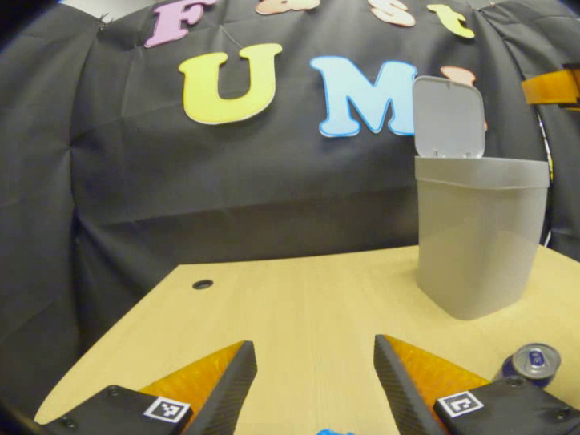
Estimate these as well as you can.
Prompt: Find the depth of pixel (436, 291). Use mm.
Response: 434

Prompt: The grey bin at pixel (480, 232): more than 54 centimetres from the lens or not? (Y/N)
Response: N.

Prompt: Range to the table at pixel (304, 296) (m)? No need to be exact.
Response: 0.54

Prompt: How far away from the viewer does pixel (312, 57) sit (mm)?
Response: 725

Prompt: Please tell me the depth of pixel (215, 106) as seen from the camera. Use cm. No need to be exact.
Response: 73

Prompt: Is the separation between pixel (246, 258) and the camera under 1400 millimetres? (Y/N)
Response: Y.

